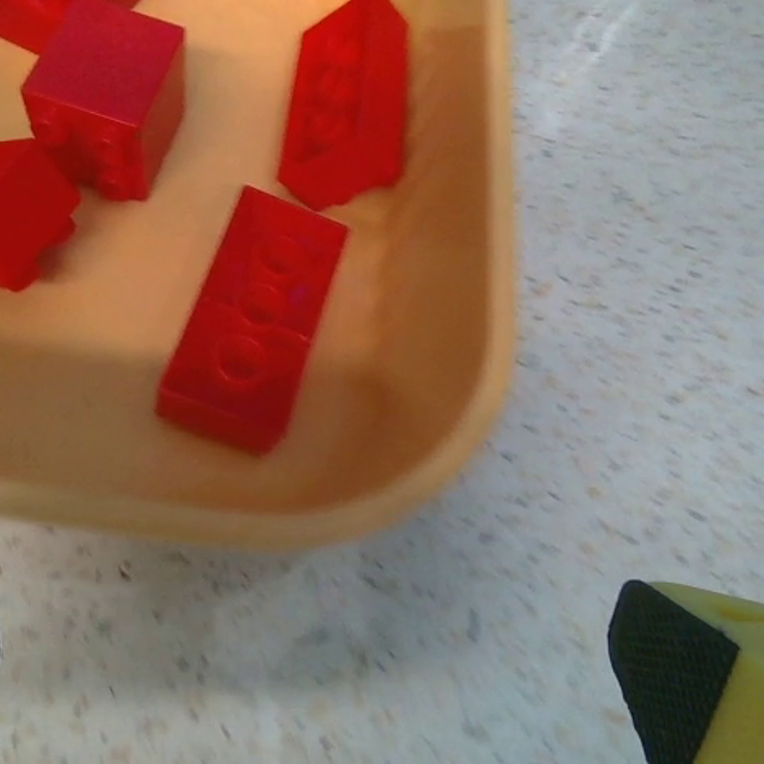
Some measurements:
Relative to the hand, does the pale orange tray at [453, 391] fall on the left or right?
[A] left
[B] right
[B]
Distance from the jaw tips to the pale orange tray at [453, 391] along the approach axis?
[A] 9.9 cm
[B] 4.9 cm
[B]
